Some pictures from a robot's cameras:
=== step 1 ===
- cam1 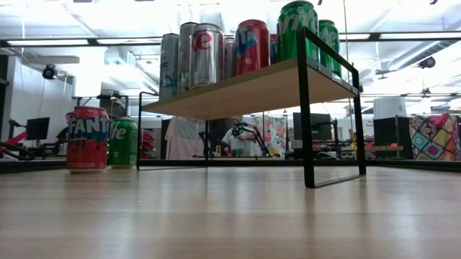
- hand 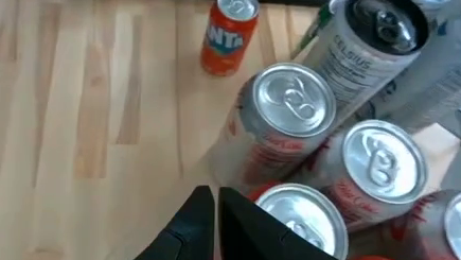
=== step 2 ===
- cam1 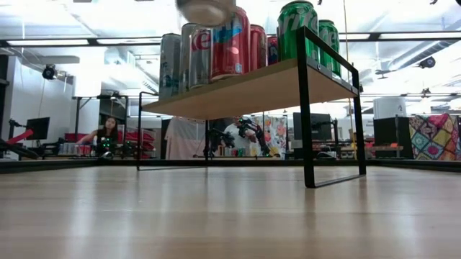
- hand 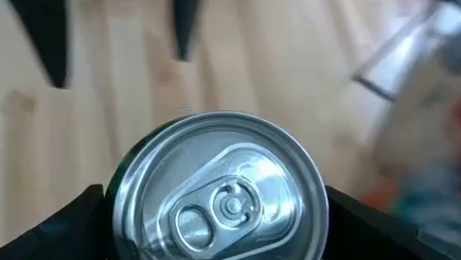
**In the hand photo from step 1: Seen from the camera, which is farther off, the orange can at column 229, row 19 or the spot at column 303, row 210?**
The orange can at column 229, row 19.

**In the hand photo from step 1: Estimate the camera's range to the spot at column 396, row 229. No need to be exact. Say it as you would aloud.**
Twenty-three centimetres.

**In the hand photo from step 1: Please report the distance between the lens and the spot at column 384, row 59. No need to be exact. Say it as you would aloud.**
Twenty-two centimetres.

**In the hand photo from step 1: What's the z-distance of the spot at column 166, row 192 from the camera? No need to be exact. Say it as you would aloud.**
Forty-four centimetres.

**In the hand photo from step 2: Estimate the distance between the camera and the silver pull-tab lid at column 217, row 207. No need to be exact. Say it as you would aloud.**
Nine centimetres.

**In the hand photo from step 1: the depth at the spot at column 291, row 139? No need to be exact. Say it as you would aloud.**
Twenty-two centimetres.

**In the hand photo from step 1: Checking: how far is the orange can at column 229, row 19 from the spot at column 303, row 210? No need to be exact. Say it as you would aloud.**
Thirty-one centimetres.

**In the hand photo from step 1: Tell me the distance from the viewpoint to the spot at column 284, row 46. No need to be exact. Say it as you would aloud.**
Sixty centimetres.

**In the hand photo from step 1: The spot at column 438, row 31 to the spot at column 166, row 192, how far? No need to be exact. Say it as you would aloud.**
Thirty-three centimetres.

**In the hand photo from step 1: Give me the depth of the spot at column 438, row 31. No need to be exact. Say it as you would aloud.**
Twenty-six centimetres.

